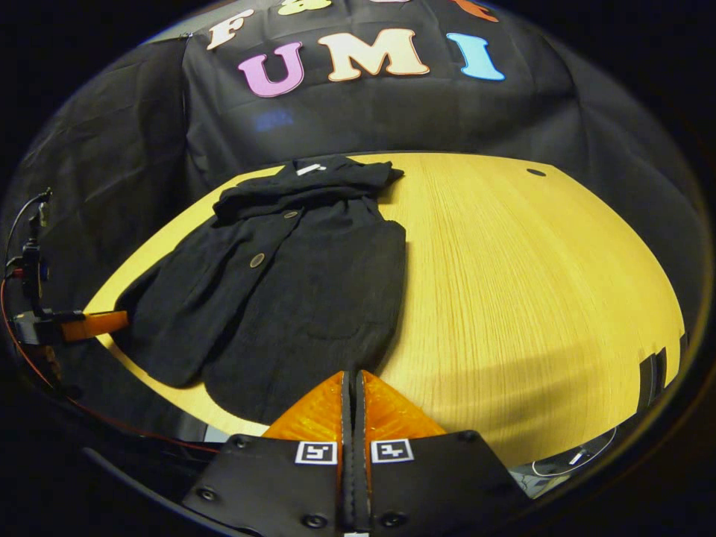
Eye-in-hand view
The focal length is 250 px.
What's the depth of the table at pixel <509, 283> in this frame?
~21.7 cm

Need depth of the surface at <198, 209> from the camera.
~54.6 cm

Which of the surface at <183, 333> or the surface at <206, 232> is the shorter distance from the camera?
the surface at <183, 333>

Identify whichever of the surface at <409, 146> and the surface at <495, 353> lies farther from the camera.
the surface at <409, 146>

